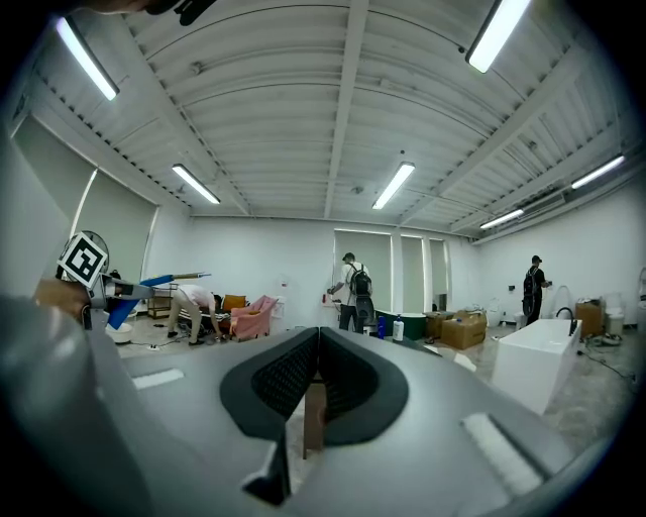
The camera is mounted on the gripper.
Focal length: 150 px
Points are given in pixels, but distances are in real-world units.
> Quick check: how far is the spot at x=191, y=233 from the spot at x=451, y=295?
7.18 metres
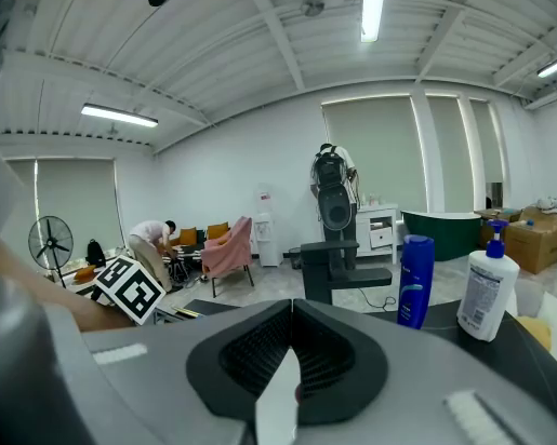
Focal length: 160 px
> Quick check: how far is the spot at x=191, y=136 from the spot at x=267, y=94?
1.83 metres
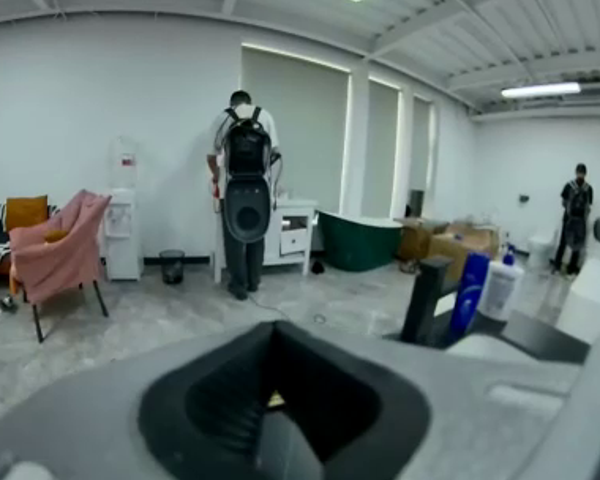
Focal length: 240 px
> Quick check: how far is the spot at x=155, y=89 from the spot at x=356, y=275?
2.83 metres
